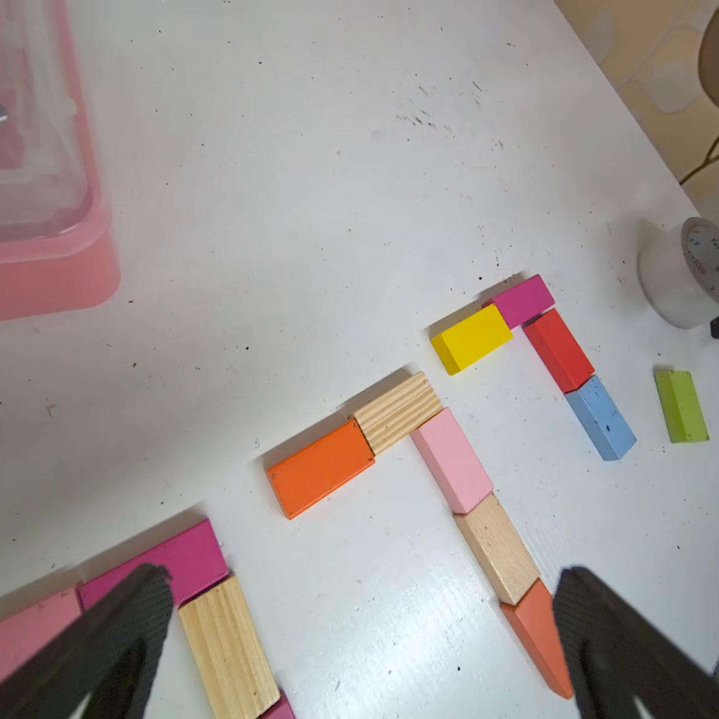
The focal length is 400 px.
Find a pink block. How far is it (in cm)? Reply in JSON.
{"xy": [445, 447], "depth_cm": 26.5}
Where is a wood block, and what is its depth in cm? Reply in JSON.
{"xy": [237, 677], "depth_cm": 19.2}
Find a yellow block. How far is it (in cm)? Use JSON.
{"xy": [469, 340], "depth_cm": 29.7}
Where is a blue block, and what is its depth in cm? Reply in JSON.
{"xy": [592, 405], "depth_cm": 32.4}
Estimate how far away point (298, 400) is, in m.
0.256
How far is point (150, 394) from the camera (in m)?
0.229
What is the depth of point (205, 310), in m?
0.253
